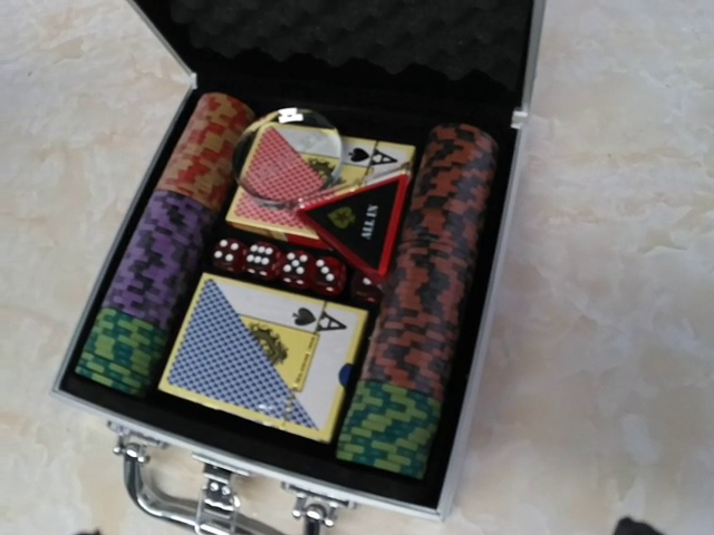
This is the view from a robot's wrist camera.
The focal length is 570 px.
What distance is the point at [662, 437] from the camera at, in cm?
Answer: 24.8 cm.
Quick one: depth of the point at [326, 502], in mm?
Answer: 233 mm.
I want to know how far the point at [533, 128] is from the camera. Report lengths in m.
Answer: 0.329 m.
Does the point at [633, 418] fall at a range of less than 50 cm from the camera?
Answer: Yep.
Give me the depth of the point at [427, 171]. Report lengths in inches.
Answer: 11.0 in.
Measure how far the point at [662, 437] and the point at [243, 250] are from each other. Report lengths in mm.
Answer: 233 mm.
